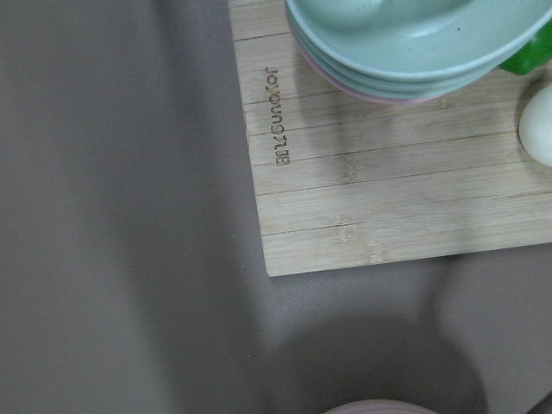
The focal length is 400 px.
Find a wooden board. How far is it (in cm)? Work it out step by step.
Location: (374, 183)
Edges: (248, 138), (523, 105)
Size in the image = √((523 − 248)² + (138 − 105)²) = 277 px
Physical size ≈ 19.9 cm
Depth = focal length × physical size / size in the image = 400 × 19.9 / 277 = 28.7 cm
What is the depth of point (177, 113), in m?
0.310
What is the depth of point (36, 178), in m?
0.321
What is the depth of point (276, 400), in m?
0.338
